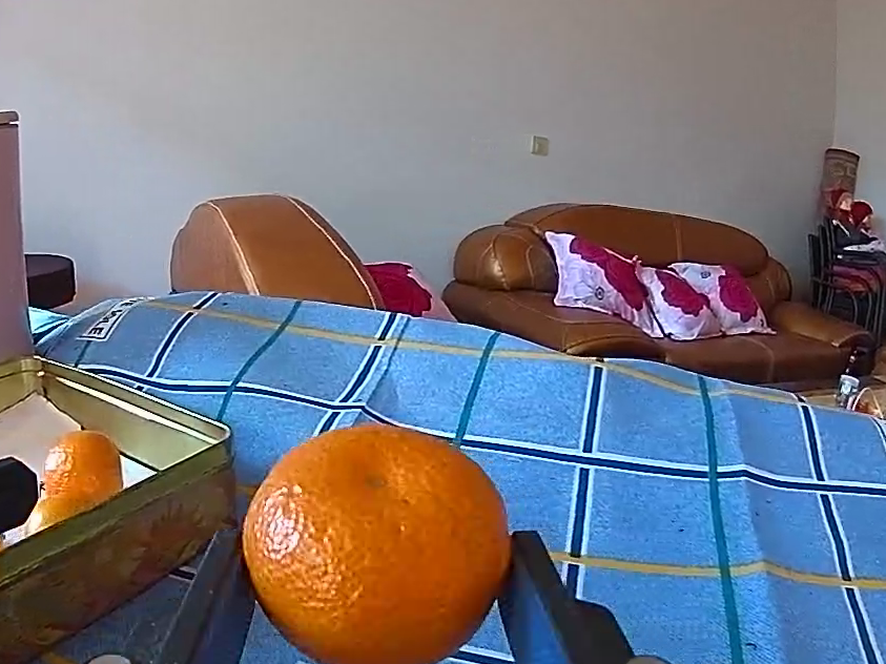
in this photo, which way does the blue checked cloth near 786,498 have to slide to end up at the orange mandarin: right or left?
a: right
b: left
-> b
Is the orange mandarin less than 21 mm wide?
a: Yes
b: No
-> b
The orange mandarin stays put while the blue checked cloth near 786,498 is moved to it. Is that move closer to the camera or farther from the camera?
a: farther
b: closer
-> b
